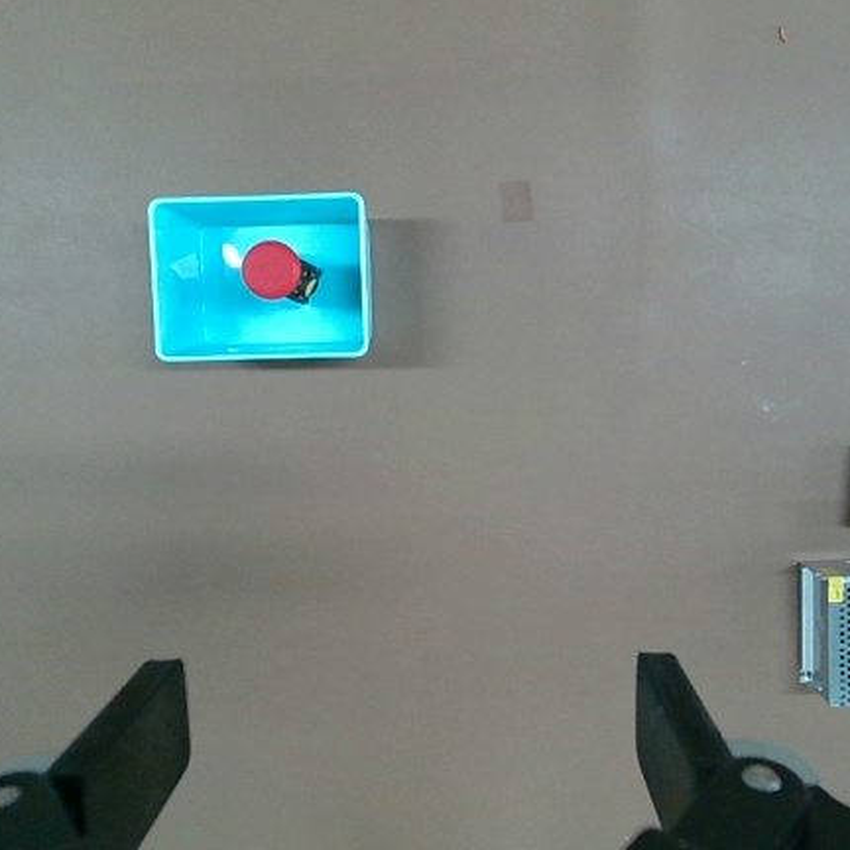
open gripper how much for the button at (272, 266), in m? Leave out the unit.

0.037

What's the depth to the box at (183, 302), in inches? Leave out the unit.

21.5

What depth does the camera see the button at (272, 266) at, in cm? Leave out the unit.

49.7

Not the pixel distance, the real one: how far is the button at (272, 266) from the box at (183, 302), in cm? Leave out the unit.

9.3

